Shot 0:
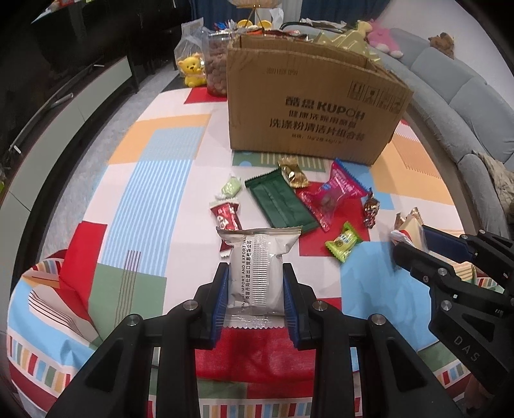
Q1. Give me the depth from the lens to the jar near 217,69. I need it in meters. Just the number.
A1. 0.309

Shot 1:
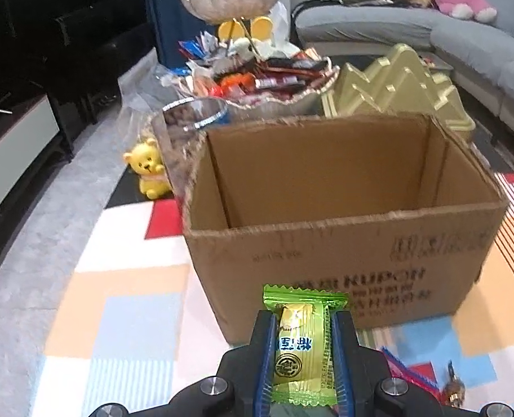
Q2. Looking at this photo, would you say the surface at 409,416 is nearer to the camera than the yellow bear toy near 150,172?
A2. yes

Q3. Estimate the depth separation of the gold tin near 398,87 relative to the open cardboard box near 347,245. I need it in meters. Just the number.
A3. 0.174

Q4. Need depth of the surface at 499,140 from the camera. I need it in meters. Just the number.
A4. 1.274

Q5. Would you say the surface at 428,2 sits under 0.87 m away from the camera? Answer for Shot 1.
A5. no

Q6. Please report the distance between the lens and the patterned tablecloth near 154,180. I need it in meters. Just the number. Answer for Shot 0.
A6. 0.254

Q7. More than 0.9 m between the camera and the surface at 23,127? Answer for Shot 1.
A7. yes

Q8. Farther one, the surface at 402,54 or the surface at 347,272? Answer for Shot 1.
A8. surface at 402,54

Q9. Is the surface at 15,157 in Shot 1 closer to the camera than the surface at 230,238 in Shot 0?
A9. no

